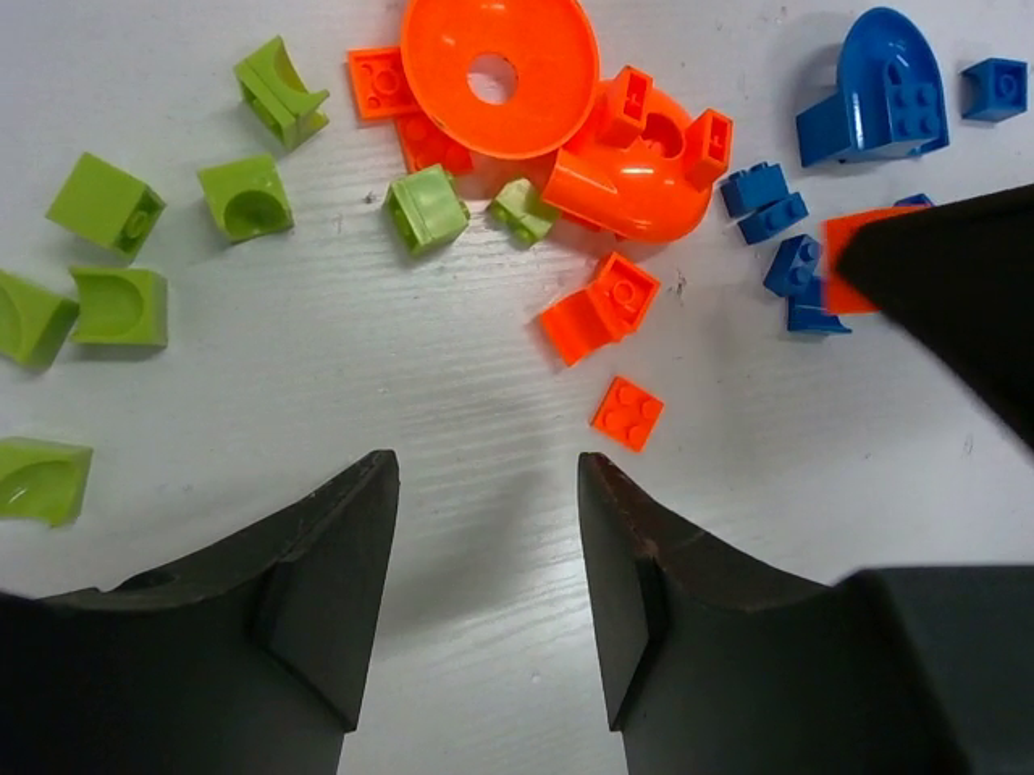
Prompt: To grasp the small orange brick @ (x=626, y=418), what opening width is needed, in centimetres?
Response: Something like 1.6 cm.

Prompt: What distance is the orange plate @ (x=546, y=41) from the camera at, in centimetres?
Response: Around 15.4 cm.

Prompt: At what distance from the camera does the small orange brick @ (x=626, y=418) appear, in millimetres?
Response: Close to 175 mm.

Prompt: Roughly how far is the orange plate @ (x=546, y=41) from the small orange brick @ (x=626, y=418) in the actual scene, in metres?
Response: Looks like 0.098 m.

